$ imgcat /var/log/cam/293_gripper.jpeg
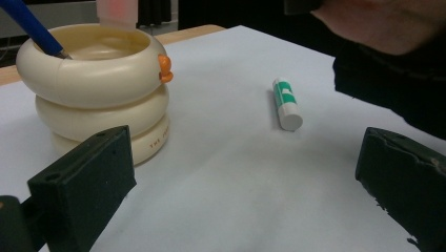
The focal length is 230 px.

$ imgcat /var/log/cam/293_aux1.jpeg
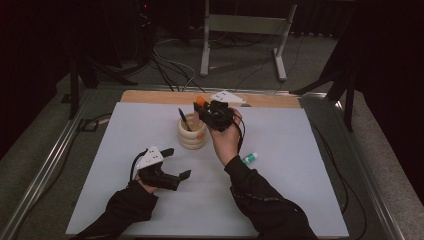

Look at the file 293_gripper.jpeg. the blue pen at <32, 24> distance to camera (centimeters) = 15
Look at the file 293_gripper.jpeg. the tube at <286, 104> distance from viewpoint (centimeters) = 28
